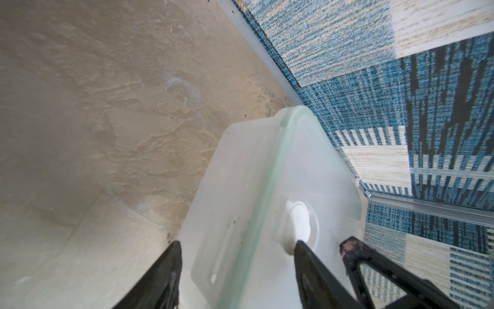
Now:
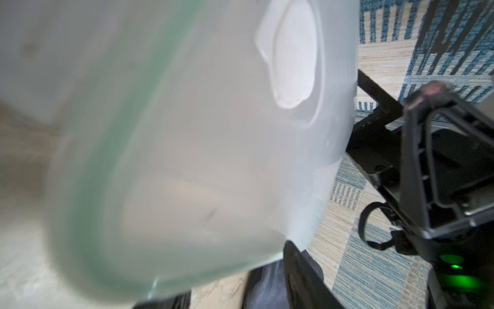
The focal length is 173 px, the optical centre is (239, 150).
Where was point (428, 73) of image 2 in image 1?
[429, 167]
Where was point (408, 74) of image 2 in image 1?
[412, 166]
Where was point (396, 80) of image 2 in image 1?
[403, 170]
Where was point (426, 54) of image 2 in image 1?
[419, 152]
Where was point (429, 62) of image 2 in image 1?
[425, 158]
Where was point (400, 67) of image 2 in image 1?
[402, 159]
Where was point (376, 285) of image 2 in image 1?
out of view
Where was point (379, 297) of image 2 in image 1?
out of view
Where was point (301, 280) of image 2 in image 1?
on the gripper
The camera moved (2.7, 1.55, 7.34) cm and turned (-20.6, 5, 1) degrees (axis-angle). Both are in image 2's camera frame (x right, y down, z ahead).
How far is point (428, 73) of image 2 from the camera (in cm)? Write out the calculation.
Match in image 1: (429, 167)
Lens distortion: small, but non-square pixels can throw off triangulation
Estimated depth ≈ 30.8 cm
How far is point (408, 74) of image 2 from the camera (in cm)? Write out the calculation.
Match in image 1: (412, 166)
Lens distortion: small, but non-square pixels can throw off triangulation
Estimated depth ≈ 32.3 cm
